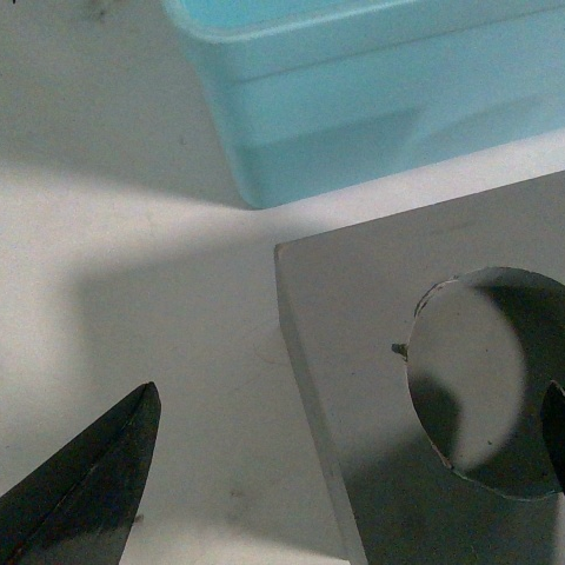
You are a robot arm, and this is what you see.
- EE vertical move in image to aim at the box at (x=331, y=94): Up.
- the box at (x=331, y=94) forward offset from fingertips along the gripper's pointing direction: 6.7 cm.
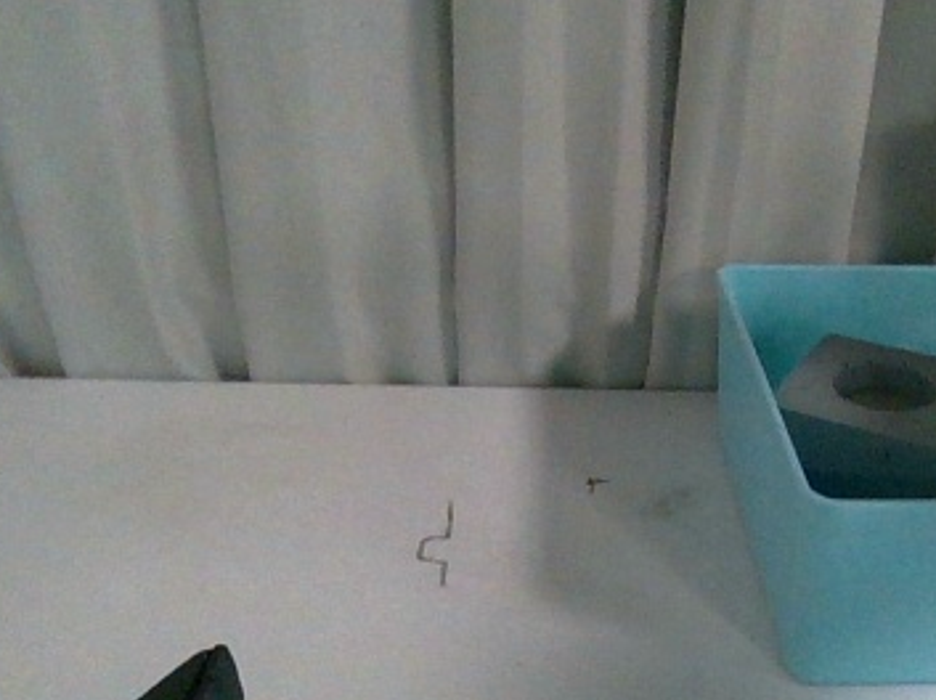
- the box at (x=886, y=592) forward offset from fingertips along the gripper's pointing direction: 26.1 cm.
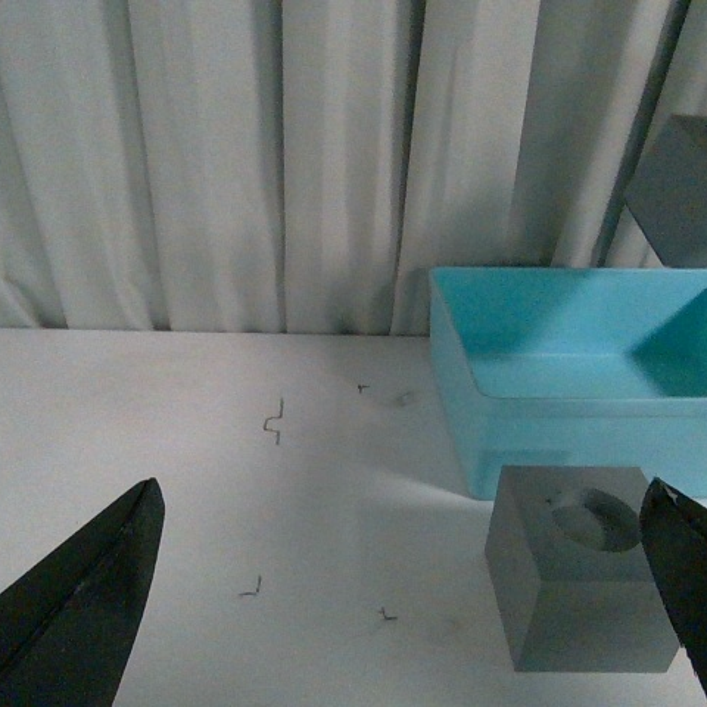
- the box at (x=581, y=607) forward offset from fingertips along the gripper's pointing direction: 12.3 cm.
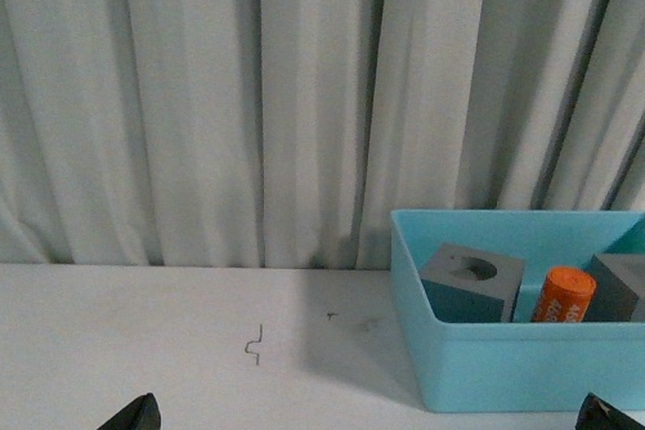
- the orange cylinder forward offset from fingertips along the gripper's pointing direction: 31.9 cm.
